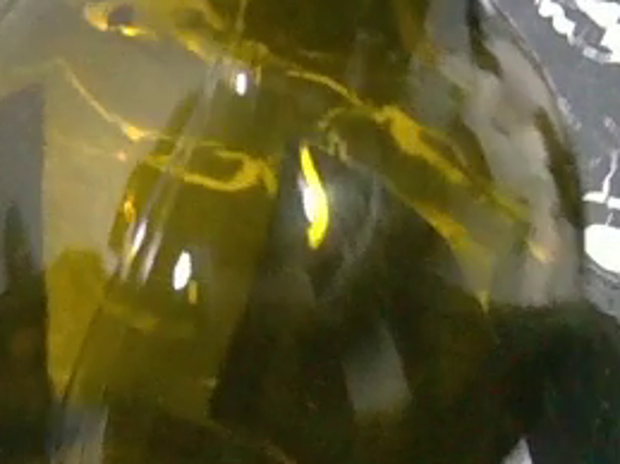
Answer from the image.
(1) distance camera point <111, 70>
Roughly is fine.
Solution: 9 centimeters
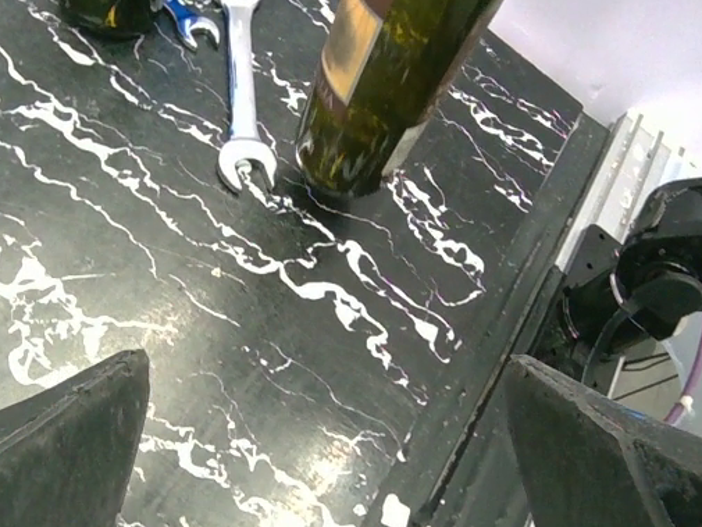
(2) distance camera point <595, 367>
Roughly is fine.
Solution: 47 centimeters
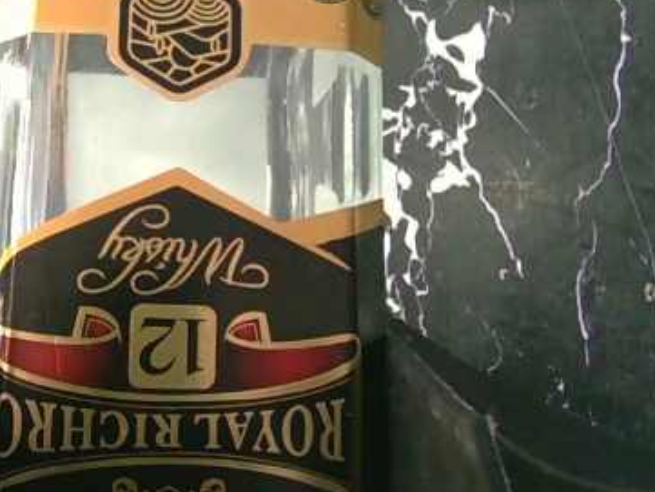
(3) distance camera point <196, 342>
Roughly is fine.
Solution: 11 centimeters
